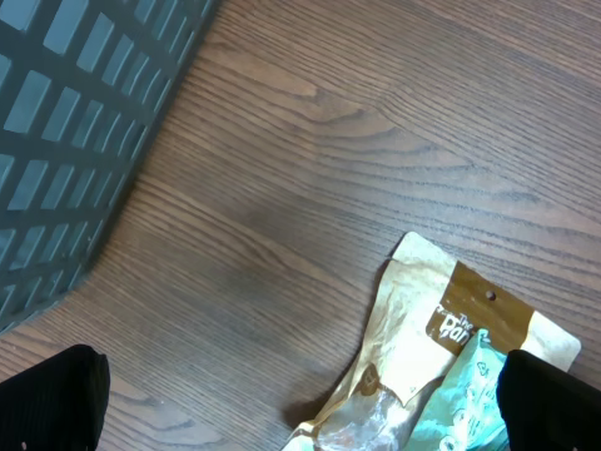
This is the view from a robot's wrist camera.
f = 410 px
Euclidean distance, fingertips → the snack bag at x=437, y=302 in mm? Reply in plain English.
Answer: About 241 mm from the snack bag at x=437, y=302.
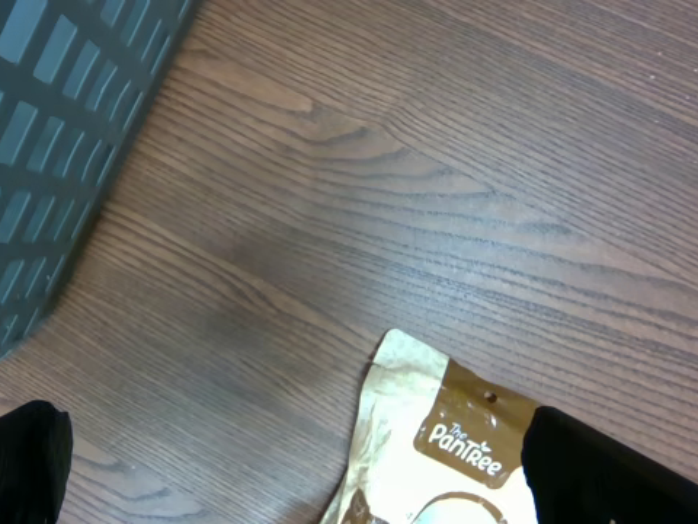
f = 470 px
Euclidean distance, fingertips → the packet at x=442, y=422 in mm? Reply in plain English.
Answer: About 243 mm from the packet at x=442, y=422.
